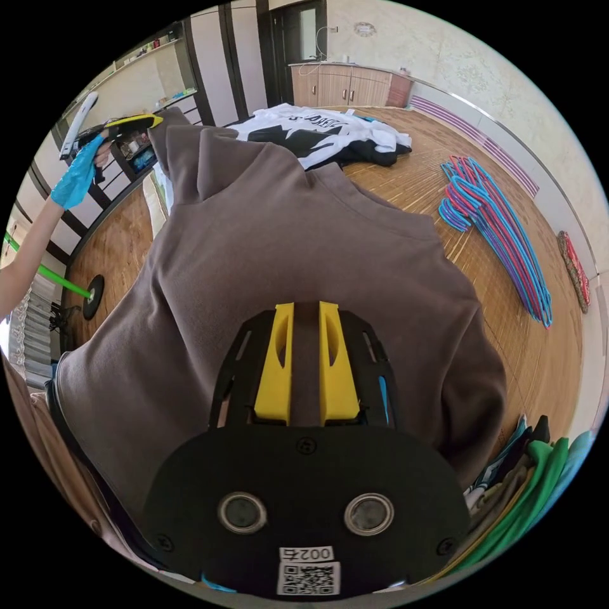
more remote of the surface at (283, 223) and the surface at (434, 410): surface at (283, 223)
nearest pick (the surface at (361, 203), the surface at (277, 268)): surface at (277, 268)
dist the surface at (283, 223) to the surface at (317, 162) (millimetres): 199
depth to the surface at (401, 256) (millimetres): 202
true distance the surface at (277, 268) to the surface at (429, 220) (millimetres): 246
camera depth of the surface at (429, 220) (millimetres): 219
